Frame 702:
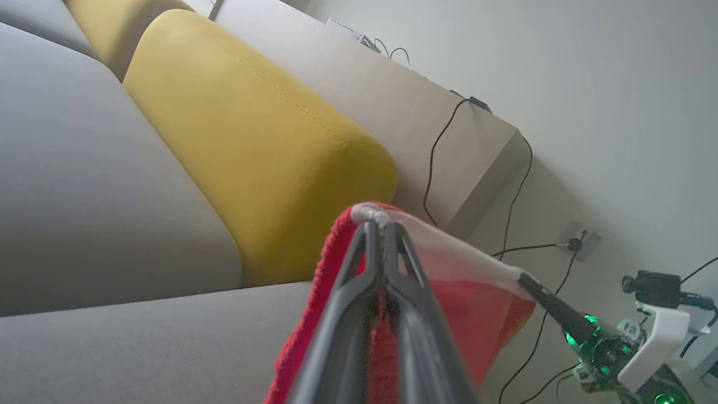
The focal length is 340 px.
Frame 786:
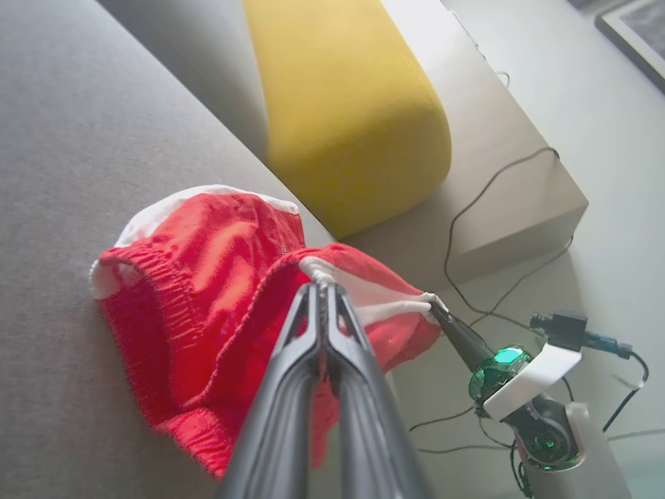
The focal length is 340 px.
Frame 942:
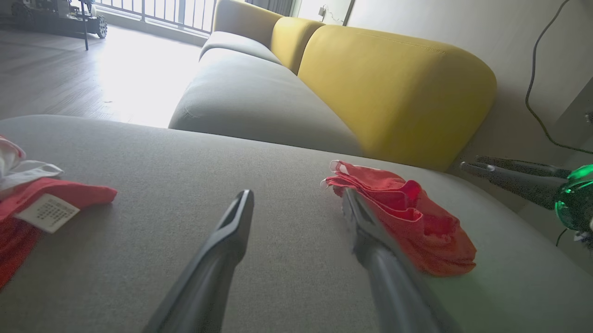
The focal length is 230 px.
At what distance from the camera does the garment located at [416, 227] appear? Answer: Around 24.8 cm
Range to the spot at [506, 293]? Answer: Around 28.4 cm
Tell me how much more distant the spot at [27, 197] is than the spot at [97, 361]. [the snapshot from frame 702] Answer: Around 15.6 cm
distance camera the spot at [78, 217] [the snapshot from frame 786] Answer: Around 16.1 cm
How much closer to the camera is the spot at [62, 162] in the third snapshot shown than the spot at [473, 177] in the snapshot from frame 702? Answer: 60.5 cm
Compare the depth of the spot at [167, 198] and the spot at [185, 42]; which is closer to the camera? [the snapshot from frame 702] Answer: The spot at [167, 198]
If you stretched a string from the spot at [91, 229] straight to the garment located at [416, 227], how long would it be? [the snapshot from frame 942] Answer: Around 31.9 cm
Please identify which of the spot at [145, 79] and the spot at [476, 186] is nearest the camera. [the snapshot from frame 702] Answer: The spot at [476, 186]
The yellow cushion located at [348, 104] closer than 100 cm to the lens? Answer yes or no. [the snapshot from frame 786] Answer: Yes
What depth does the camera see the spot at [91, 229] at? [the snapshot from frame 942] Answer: Around 19.4 cm
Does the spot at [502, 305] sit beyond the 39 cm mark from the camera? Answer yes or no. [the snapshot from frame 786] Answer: Yes
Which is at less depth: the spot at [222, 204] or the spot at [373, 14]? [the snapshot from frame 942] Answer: The spot at [222, 204]
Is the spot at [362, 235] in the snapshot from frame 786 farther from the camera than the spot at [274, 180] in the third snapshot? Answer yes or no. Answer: Yes
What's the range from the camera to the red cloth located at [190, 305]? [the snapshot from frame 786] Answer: Around 15.3 cm
